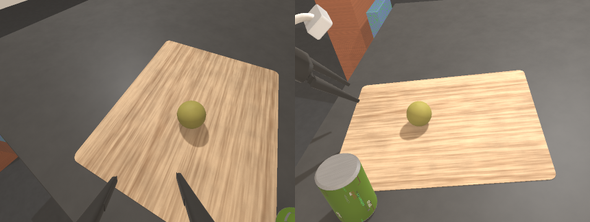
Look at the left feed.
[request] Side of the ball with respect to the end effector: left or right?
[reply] right
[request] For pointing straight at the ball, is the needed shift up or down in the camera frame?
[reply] up
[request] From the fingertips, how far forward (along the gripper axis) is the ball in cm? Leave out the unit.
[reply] 8.4
